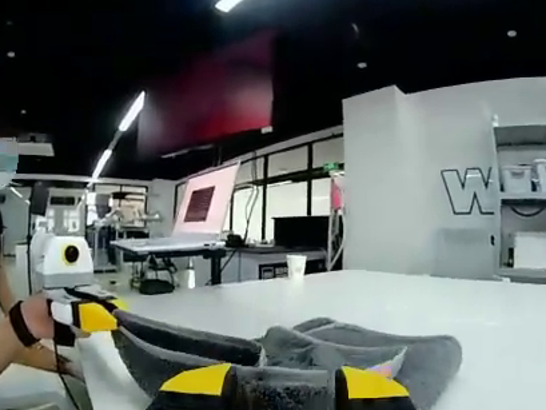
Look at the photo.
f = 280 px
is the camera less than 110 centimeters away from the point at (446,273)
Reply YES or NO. NO
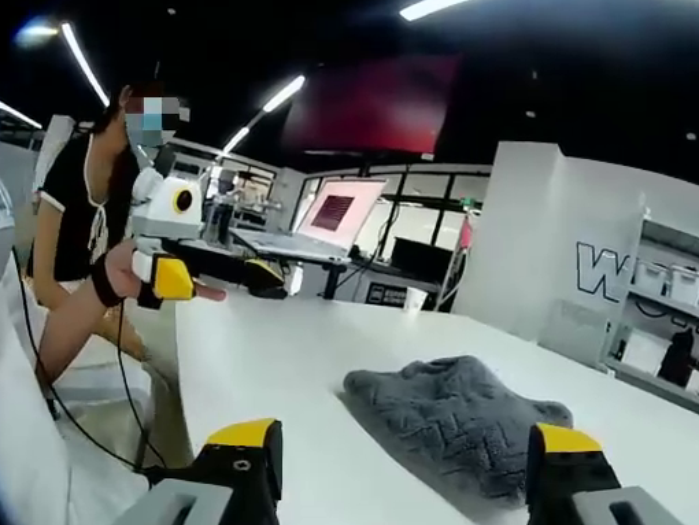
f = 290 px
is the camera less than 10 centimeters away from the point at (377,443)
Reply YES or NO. NO
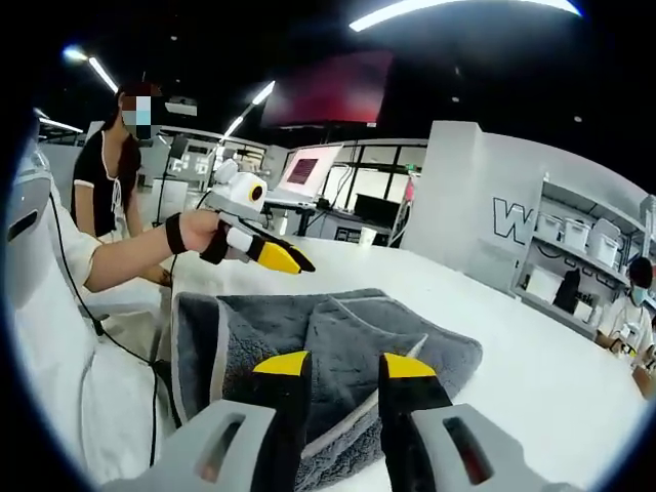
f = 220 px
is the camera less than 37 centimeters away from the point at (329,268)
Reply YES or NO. NO
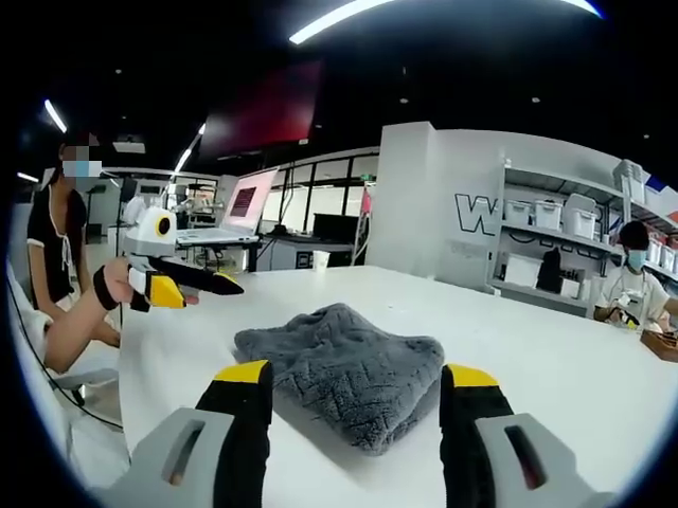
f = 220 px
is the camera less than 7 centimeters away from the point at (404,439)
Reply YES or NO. NO
